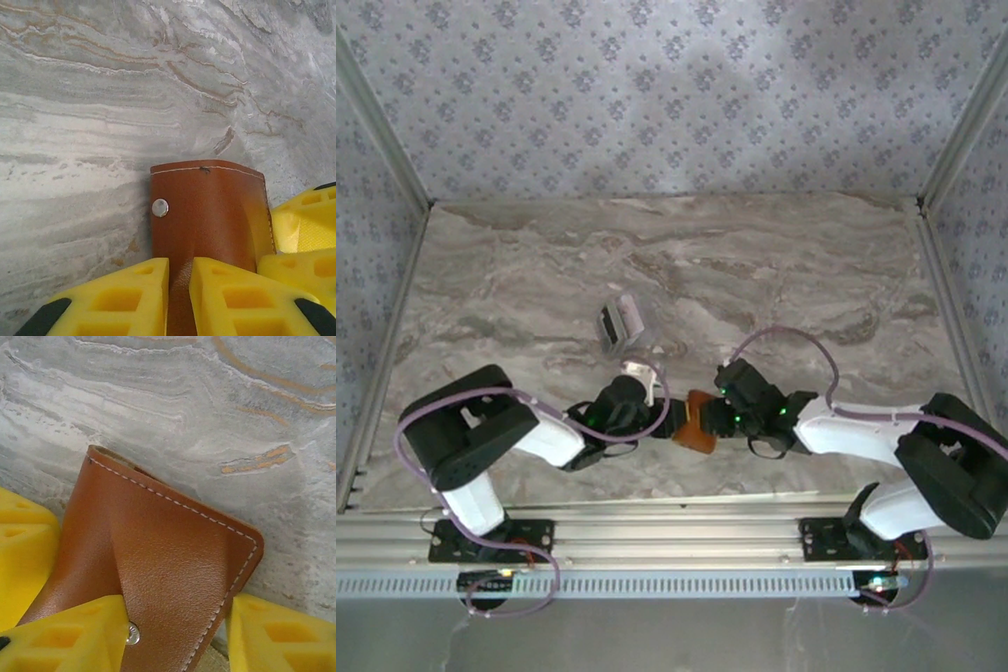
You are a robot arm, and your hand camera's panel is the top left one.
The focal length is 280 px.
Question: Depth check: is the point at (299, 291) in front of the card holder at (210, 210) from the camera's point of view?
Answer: yep

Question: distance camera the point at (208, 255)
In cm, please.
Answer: 9.3 centimetres.

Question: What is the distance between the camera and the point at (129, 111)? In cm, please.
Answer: About 11.2 centimetres from the camera.

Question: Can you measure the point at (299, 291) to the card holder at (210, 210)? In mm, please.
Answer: Around 39 millimetres, point to point.

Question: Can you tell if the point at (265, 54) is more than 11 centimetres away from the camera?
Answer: yep

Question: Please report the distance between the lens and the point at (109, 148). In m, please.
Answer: Close to 0.102 metres.

